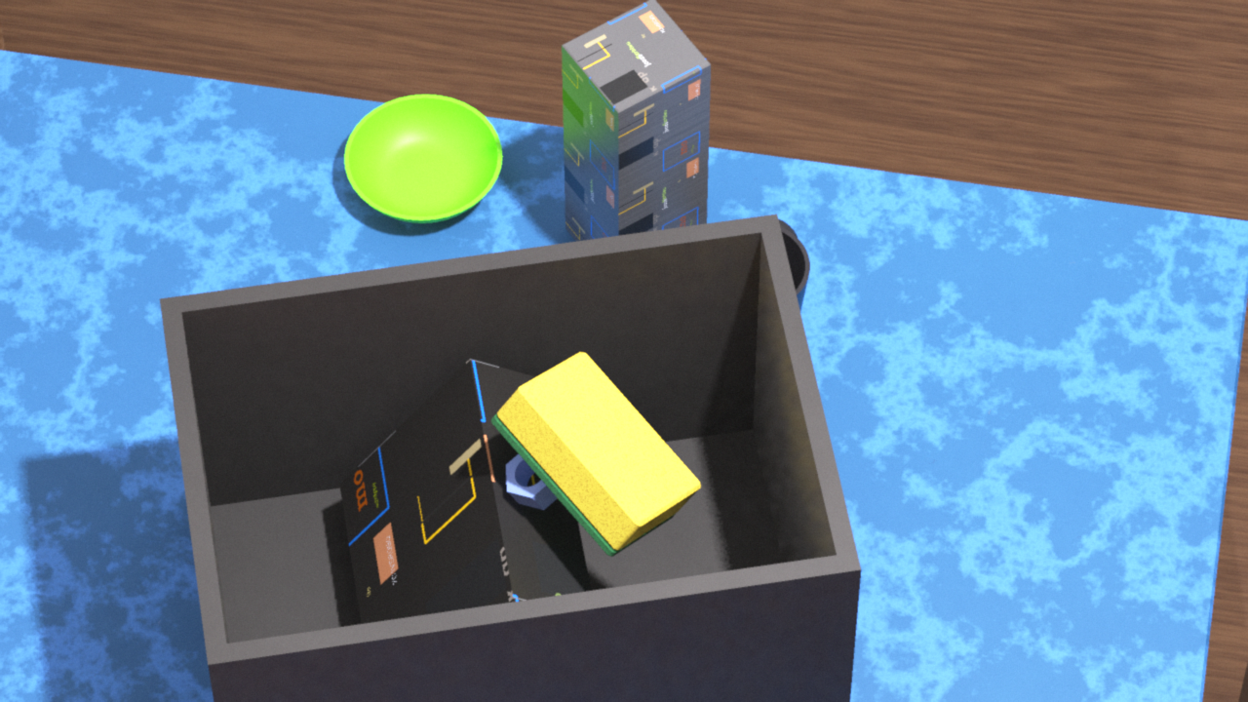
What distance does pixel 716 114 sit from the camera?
379.2 centimetres

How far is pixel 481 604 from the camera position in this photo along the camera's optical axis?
2.568 m

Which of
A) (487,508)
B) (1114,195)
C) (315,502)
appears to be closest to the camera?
(487,508)

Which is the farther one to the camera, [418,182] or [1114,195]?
[1114,195]

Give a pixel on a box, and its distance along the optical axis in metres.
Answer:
[635, 127], 2.725 metres

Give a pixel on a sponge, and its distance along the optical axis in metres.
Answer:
(596, 453), 2.544 metres

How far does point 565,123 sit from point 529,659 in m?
0.441

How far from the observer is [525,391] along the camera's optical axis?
8.345 feet

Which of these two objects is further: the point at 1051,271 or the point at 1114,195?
the point at 1114,195

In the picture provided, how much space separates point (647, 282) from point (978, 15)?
1278 mm

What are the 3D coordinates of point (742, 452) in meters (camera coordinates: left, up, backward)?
(-0.077, -0.066, -2.788)

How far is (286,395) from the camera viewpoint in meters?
2.677

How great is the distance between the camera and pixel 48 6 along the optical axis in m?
3.863

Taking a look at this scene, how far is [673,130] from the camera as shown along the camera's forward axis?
2754 mm

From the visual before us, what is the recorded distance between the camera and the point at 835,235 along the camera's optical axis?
2892 millimetres

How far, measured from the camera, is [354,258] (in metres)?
2.881

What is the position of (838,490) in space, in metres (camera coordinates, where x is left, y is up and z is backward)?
(-0.125, -0.082, -2.513)

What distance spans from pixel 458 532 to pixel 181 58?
131.1 cm

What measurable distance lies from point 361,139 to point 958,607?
53.1cm
